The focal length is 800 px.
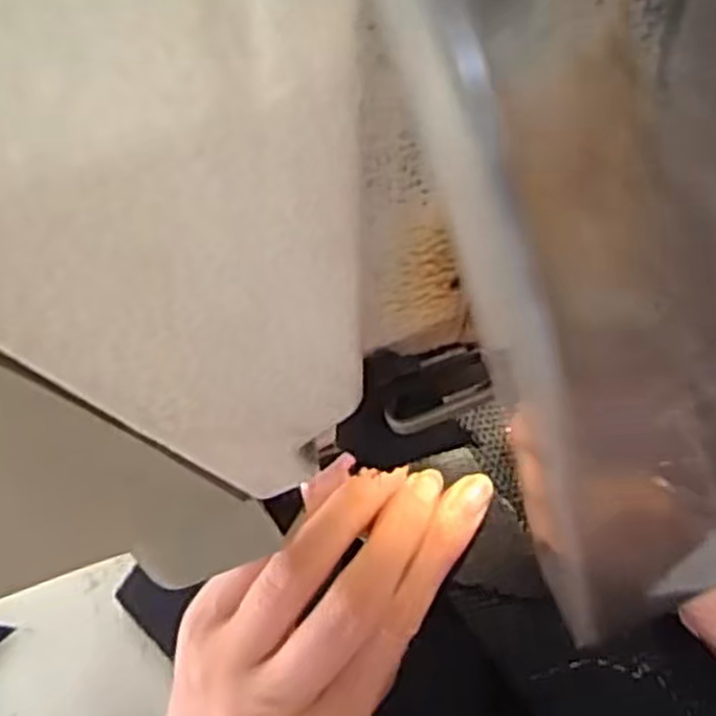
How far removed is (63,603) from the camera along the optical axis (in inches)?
19.16

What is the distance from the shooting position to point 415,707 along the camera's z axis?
0.343 metres

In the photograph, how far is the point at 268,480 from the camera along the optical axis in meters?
0.132

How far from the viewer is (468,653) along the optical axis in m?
0.342

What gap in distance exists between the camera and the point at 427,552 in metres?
0.240

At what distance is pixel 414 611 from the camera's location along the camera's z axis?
9.37 inches

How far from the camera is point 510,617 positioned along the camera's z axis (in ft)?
1.128
